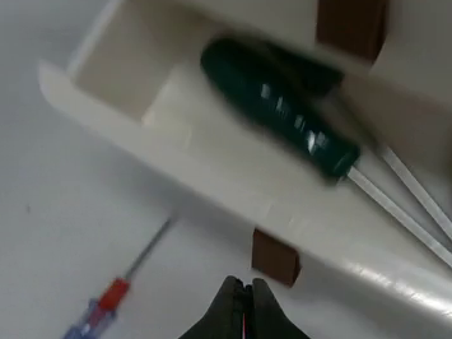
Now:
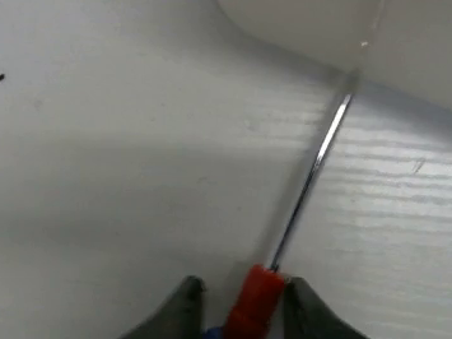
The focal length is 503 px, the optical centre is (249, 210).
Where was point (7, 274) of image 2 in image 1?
[5, 287]
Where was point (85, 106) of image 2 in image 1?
[53, 226]
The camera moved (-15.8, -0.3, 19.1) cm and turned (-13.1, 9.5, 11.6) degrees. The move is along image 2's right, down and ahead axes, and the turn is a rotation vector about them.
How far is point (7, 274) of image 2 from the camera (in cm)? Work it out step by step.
In image 1: (5, 287)
Lens distortion: small
Corrected for the turn = (5, 287) rotated by (13.1, -9.5, -11.6) degrees = (-90, 234)
Shift in x = -90 − 7 = -97 px
Pixels from centre = -90 − 249 = -339 px
Depth = (focal length × move right − pixels from centre × move ahead) / shift = (503 × (-15.8) − (-339) × 19.1) / (-97) = (-7947.4 − (-6474.9)) / (-97) = -1472.5 / (-97) = 15.2 cm
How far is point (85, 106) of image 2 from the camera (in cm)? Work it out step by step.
In image 1: (53, 226)
Lens distortion: small
Corrected for the turn = (53, 226) rotated by (13.1, -9.5, -11.6) degrees = (-57, 159)
Shift in x = -57 − 85 = -142 px
Pixels from centre = -57 − 249 = -306 px
Depth = (focal length × move right − pixels from centre × move ahead) / shift = (503 × (-15.8) − (-306) × 19.1) / (-142) = (-7947.4 − (-5844.6)) / (-142) = -2102.8 / (-142) = 14.8 cm
